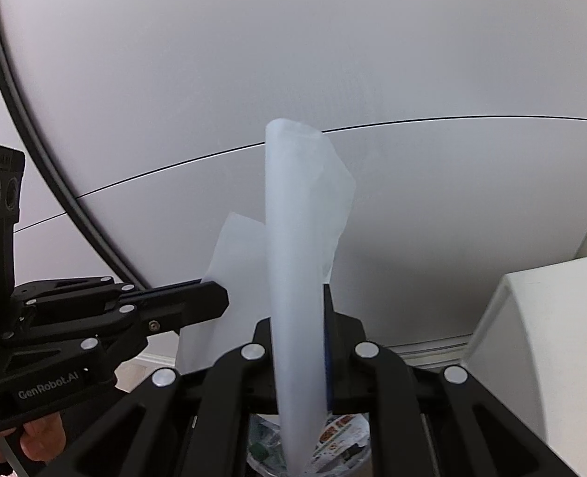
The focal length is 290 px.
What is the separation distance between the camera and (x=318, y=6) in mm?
178

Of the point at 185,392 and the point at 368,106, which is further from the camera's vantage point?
the point at 368,106

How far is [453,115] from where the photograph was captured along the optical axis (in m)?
0.221

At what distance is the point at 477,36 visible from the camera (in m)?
0.161

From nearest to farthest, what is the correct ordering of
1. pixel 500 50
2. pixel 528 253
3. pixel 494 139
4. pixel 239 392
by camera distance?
pixel 239 392, pixel 500 50, pixel 494 139, pixel 528 253

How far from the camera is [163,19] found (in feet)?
0.632

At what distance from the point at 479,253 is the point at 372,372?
35.0cm

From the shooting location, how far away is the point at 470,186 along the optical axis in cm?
26.9

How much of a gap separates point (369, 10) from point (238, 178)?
8.84 inches

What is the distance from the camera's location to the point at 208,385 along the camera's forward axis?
68 millimetres

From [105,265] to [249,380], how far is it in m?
0.507

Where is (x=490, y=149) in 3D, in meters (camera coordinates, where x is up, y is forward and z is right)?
(0.092, 0.236, 0.204)

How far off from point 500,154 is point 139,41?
1.306 feet

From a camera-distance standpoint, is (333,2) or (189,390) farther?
(333,2)

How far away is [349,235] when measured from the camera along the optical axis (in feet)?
1.114

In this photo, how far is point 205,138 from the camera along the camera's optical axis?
0.933ft

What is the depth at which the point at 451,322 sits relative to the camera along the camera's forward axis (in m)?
0.453

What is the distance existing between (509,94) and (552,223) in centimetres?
22.7

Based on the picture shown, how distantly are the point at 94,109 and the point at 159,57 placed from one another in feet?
0.412

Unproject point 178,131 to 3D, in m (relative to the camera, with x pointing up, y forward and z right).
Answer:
(0.116, 0.282, -0.127)

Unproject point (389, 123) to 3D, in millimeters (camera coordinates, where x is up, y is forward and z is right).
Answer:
(109, 243, 90)

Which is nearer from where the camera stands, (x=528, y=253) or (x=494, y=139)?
(x=494, y=139)

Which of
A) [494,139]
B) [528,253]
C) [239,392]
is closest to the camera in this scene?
[239,392]
